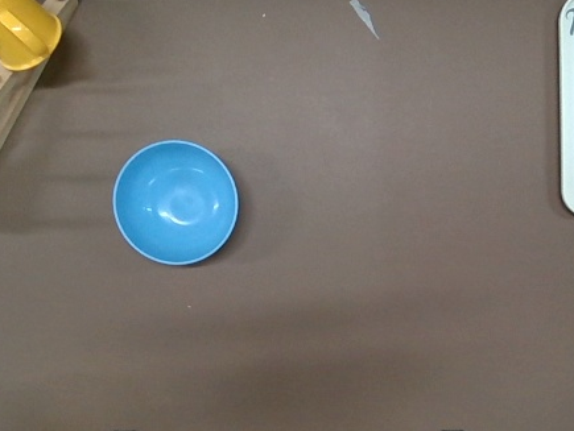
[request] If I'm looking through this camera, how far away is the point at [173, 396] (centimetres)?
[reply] Around 62.2 centimetres.
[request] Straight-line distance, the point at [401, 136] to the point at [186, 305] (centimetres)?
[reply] Somewhere around 32.6 centimetres.
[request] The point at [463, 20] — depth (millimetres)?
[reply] 597 millimetres, roughly.
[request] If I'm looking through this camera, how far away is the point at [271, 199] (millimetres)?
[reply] 611 millimetres, roughly.
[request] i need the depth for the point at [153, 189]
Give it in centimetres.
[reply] Depth: 59.7 centimetres.
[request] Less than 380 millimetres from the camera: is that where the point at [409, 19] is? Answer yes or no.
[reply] No
